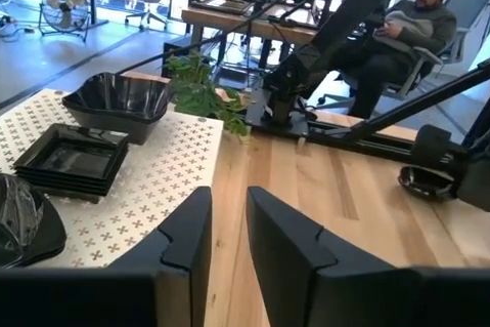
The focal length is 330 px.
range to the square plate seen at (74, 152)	25.7 centimetres
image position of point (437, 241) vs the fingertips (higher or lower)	Lower
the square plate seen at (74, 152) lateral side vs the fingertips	Left
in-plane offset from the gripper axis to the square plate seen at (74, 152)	Left: 10.9 centimetres and down: 3.7 centimetres
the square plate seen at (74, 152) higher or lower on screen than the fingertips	Higher
